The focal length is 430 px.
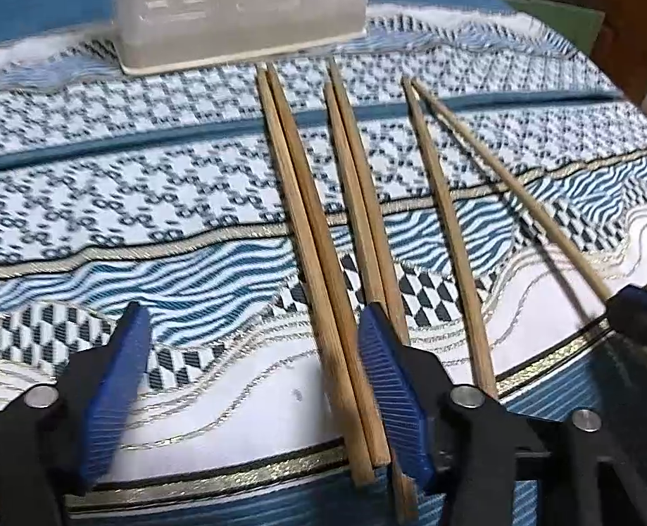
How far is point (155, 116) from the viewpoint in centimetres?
21.4

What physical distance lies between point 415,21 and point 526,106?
133 mm

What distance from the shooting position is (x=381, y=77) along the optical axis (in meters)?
0.276

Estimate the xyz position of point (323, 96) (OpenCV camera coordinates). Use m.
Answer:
(0.002, -0.099, 0.249)

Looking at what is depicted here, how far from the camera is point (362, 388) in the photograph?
150 mm

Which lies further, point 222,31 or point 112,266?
point 222,31

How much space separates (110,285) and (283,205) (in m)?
0.086

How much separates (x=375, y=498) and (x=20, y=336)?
143 mm

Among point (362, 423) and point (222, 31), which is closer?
point (362, 423)

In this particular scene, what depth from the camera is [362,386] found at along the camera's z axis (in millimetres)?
151

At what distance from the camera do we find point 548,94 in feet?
1.011

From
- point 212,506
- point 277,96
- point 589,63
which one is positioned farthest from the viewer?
point 589,63

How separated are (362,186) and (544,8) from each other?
940 mm

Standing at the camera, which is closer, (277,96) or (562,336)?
(562,336)

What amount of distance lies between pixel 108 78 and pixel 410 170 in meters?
0.194

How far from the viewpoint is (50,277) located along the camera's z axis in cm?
15.3

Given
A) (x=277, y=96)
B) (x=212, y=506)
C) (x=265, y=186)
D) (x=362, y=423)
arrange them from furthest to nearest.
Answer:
(x=277, y=96) > (x=265, y=186) > (x=362, y=423) > (x=212, y=506)

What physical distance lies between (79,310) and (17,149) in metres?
0.110

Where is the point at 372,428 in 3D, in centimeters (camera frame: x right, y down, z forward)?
(1.8, 5.7, 14.2)

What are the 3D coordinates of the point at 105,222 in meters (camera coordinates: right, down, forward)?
(-0.095, -0.016, 0.173)

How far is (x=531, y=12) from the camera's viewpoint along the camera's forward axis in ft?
2.562

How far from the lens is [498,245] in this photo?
0.672 ft

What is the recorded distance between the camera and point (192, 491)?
0.123 meters
